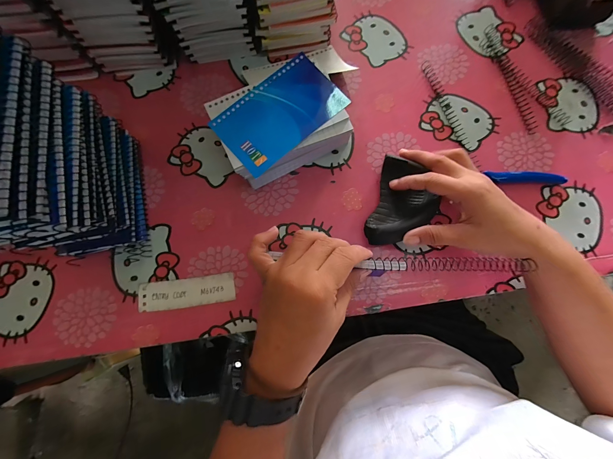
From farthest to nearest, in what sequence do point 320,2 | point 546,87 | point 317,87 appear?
point 546,87 > point 320,2 > point 317,87

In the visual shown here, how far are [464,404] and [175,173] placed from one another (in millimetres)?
387

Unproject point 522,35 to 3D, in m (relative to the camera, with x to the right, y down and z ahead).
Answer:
(0.295, -0.265, 0.357)

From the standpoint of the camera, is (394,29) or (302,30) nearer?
(302,30)

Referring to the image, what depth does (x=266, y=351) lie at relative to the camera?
0.201 metres

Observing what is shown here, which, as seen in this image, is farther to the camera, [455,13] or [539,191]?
[455,13]

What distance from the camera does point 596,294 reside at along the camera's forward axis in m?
0.229

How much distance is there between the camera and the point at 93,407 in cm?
102.0

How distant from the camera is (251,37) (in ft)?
1.090

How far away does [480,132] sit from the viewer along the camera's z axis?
0.328 meters

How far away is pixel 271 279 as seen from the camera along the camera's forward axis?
0.203 metres

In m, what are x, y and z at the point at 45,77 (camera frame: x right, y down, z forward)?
(-0.207, -0.121, 0.208)

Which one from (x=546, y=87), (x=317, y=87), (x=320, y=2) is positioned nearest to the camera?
(x=317, y=87)

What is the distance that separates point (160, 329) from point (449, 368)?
326mm

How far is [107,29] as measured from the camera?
0.295 meters

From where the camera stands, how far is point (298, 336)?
189mm

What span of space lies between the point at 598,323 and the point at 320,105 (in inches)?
12.71

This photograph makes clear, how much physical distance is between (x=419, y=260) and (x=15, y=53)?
0.388 metres

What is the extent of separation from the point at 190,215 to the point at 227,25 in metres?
0.233

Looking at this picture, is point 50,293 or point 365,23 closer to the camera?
point 50,293

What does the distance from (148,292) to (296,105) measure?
263mm

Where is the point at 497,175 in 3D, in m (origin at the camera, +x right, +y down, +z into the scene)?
(0.229, -0.065, 0.312)

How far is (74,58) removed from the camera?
329 millimetres
